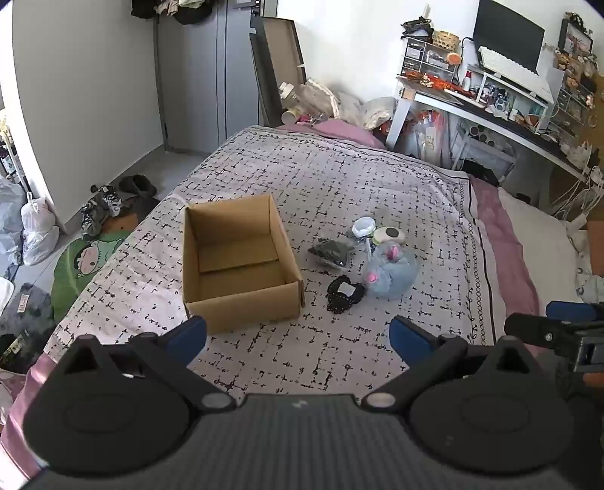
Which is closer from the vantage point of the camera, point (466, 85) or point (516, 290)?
point (516, 290)

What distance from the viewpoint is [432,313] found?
1.440 ft

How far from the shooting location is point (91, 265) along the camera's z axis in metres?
1.007

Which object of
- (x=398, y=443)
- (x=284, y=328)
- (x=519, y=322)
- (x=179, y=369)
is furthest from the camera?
(x=284, y=328)

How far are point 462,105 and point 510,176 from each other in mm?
584

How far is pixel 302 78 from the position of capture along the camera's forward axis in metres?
1.204

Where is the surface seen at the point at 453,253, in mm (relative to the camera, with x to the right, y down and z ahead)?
(335, 4, 545)

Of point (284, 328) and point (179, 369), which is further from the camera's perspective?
point (284, 328)

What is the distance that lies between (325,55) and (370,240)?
3.563 feet

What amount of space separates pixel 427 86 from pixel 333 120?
0.399m

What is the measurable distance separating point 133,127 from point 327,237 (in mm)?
1540

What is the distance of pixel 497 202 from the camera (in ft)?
2.305

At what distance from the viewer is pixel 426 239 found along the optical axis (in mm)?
565

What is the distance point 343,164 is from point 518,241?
0.532m

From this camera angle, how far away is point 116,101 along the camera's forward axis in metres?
1.166

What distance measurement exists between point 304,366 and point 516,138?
978 mm

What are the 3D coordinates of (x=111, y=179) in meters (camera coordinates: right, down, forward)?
(-1.106, -0.424, 1.355)

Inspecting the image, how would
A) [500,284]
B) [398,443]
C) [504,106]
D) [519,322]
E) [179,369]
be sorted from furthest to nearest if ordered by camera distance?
[504,106] → [500,284] → [519,322] → [179,369] → [398,443]

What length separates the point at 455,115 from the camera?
1075 millimetres

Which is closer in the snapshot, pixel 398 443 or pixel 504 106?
pixel 398 443

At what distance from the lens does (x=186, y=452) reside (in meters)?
0.041

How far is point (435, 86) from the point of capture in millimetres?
864

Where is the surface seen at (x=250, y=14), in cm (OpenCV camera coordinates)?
(-24.6, -119.0, 102.0)
